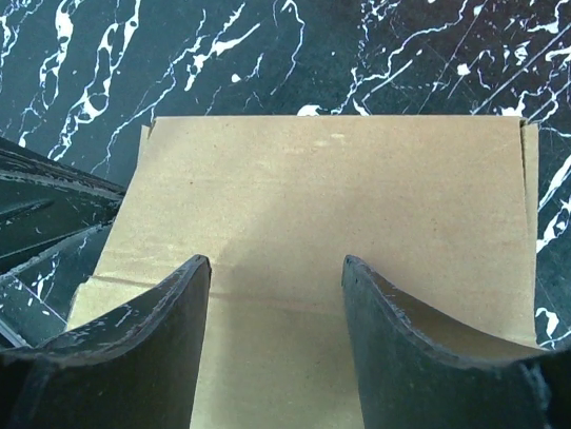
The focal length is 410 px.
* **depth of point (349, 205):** 6.5 inches
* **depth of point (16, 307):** 11.3 inches
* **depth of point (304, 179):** 6.9 inches
